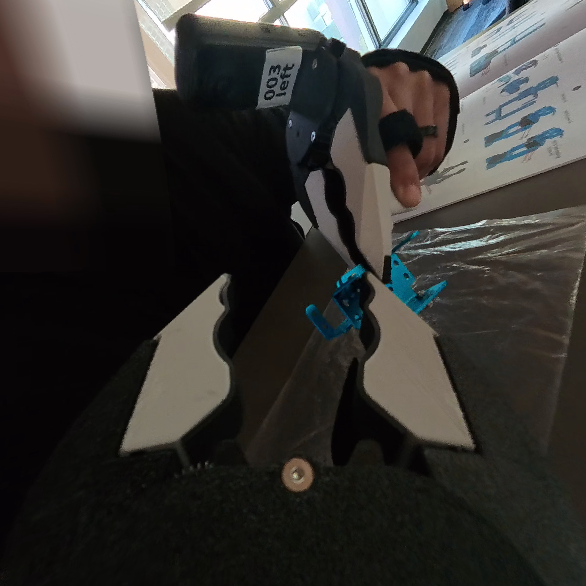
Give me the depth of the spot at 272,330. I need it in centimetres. About 31.5 centimetres.
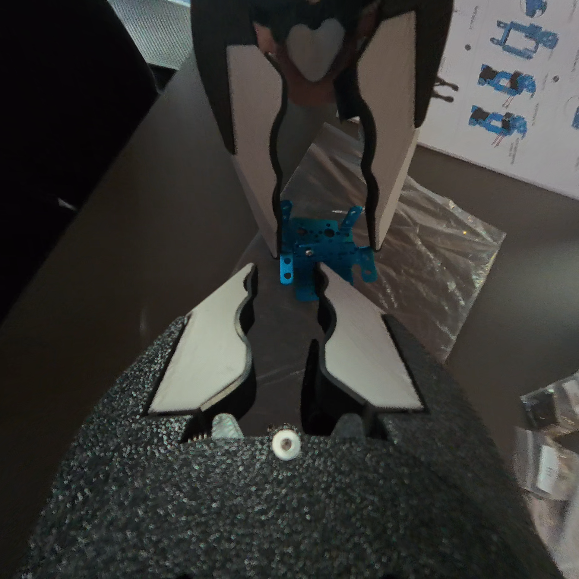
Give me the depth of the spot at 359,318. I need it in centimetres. About 9.1 centimetres.
